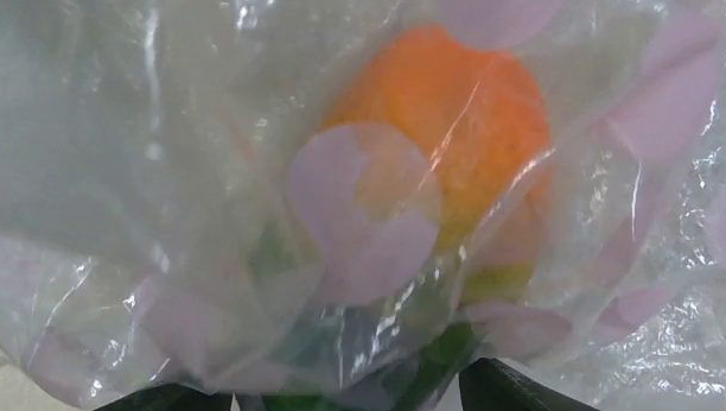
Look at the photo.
Input: What's the depth of the spot at pixel (263, 191) in this frame? Tell me briefly.
Output: Estimated at 14.8 centimeters.
Input: Tell me how far into the scene the spot at pixel (513, 25) sits, measured from the camera. Tell me briefly.
Output: About 14.2 centimeters from the camera.
Input: what depth is the spot at pixel (91, 315) at
Tell me briefly.
Output: 16.3 centimeters from the camera.
